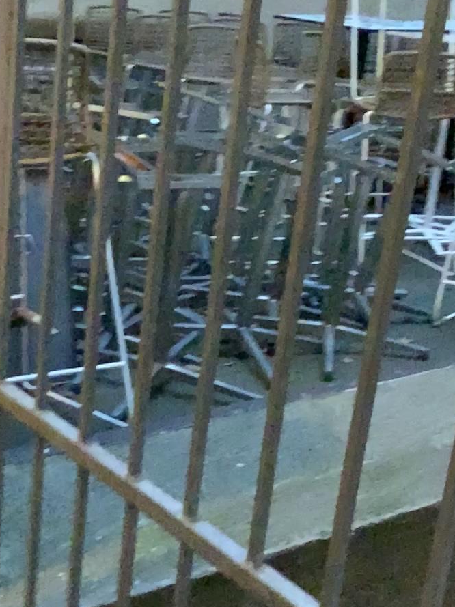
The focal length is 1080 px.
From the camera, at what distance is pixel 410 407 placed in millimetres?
3419

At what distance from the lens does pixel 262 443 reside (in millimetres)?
1202

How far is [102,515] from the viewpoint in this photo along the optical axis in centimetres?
236

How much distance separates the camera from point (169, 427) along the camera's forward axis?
121 inches

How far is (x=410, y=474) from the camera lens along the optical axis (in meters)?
2.98

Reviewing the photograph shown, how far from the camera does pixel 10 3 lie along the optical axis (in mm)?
1711
